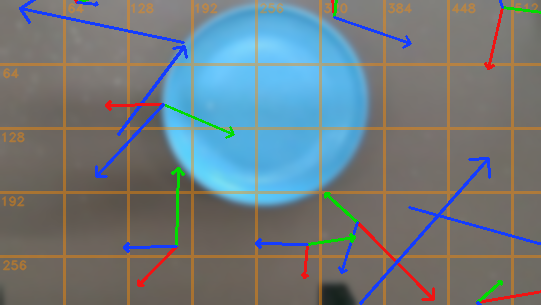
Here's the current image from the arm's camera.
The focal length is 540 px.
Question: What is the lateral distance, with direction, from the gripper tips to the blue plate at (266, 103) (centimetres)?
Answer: 7.8 centimetres right

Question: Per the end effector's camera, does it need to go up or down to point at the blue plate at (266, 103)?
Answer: up

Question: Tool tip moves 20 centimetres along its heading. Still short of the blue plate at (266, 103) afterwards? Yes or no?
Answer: yes

